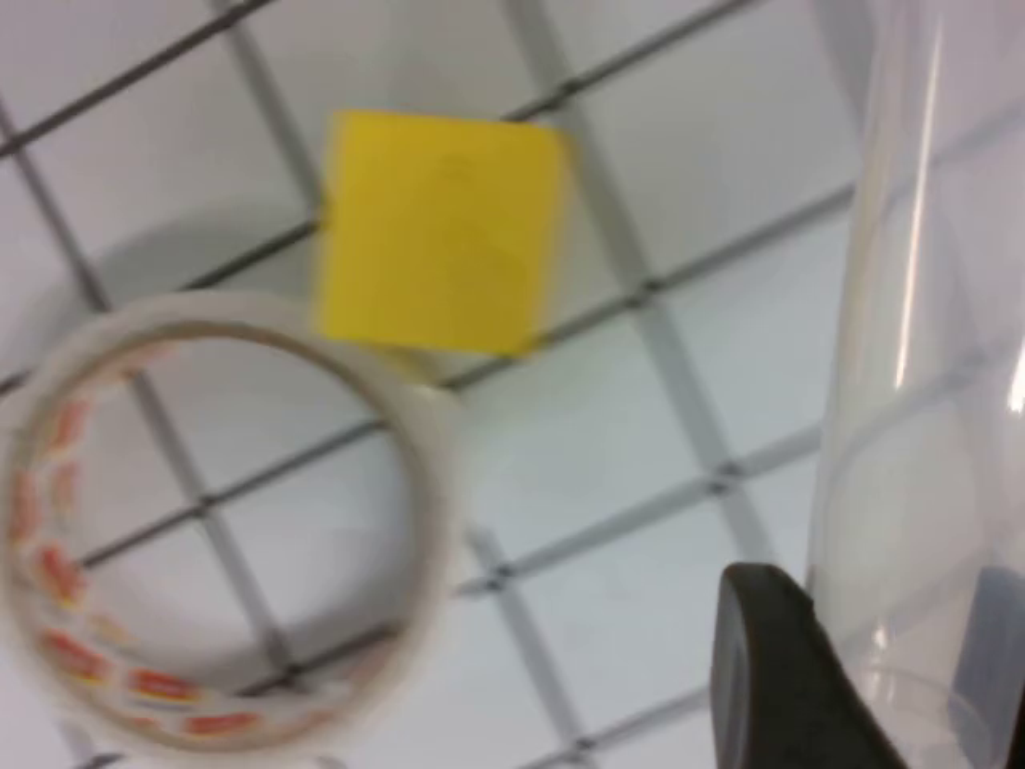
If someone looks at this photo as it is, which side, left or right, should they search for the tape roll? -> left
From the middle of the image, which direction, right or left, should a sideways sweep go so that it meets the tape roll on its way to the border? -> left
